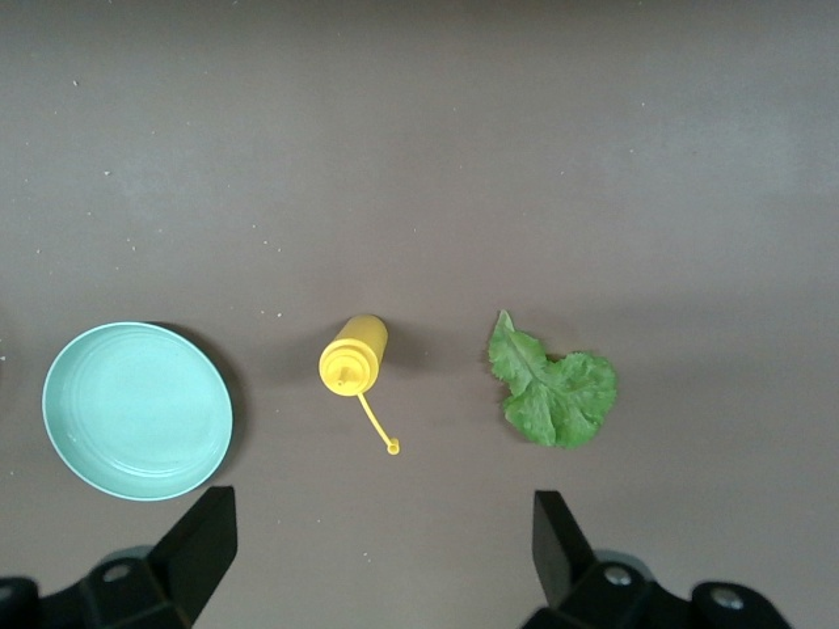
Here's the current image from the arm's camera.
Measured from the camera, what are the coordinates of the yellow squeeze bottle along x right, y down, z forward? Please use centimeters. (-5.6, 3.4, 39.7)
Where in 3D space is the lettuce leaf, relative to the camera? Use the camera axes x right, y down, z forward and give the answer in centimeters. (14.6, 9.6, 54.9)
